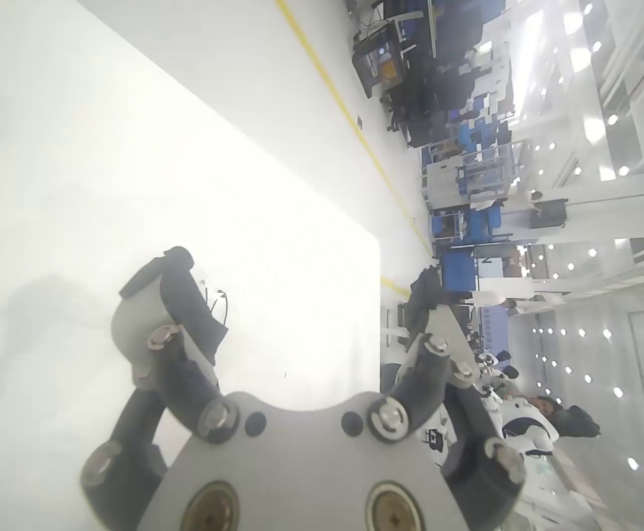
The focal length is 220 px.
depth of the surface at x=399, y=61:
253 centimetres.
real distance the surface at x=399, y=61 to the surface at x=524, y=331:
624 centimetres.
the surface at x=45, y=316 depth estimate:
17 centimetres.
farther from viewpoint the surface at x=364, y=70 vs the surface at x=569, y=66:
The surface at x=569, y=66.
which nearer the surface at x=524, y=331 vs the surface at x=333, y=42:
The surface at x=333, y=42.
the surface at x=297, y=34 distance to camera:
166 centimetres.
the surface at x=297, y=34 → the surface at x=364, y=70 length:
120 centimetres.
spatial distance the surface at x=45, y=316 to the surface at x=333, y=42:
295 centimetres.
